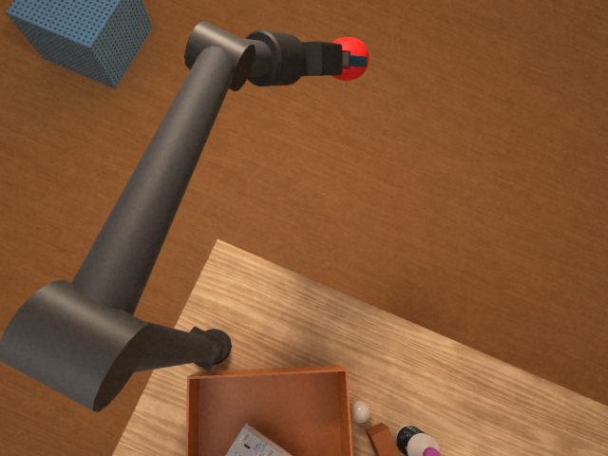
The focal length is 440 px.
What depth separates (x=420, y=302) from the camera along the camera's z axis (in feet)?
5.760

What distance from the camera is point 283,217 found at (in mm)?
1801

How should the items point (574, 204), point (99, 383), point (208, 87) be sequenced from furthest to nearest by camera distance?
1. point (574, 204)
2. point (208, 87)
3. point (99, 383)

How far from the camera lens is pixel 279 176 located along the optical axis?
1.843 meters

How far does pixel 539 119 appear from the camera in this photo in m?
1.999

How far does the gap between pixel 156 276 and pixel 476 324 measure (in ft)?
4.204

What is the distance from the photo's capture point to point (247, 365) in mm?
937

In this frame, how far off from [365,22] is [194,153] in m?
1.948

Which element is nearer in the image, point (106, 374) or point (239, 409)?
point (106, 374)

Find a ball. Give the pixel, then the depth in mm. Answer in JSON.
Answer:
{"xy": [360, 411], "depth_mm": 892}

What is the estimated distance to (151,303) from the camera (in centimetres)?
168.0

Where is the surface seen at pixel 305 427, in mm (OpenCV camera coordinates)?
(3, 417, 911)

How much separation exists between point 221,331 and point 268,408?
0.616ft

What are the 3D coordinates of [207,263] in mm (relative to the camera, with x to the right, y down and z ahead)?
(-217, 80, 984)

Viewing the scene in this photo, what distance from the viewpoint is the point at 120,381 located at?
26.6 cm

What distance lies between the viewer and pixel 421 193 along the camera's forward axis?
73.61 inches

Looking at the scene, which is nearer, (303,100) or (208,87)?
(208,87)

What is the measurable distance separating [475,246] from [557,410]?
0.941 meters
